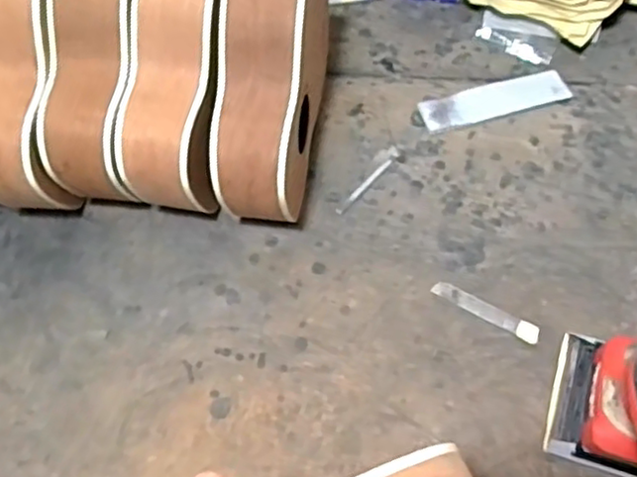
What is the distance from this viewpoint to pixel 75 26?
0.561 m

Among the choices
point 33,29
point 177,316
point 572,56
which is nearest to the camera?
point 33,29

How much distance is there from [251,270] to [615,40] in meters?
0.462

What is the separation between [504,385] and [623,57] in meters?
0.382

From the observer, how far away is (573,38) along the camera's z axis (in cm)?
68.7

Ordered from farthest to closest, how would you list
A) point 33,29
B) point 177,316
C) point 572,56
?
point 572,56 → point 177,316 → point 33,29

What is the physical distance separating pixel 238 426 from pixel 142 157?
238mm

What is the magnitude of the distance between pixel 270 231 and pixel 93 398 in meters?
0.215

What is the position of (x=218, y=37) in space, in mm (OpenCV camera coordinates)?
(-81, -164, 547)

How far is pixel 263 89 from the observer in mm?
552

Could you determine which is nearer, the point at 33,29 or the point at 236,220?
the point at 33,29

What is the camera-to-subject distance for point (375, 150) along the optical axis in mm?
670

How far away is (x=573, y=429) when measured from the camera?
0.539 m

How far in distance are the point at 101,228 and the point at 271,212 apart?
0.188m

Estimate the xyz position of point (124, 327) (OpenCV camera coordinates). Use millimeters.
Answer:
(-175, 80, 610)

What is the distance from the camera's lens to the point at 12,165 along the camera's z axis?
0.550 m

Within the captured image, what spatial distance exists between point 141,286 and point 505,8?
18.48 inches

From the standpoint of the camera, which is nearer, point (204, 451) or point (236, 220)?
point (204, 451)

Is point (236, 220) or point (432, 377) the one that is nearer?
point (432, 377)

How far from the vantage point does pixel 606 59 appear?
2.302 ft

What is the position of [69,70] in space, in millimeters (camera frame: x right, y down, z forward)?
(-205, -139, 562)

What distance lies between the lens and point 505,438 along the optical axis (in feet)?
1.832

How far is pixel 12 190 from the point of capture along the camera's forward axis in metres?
0.572
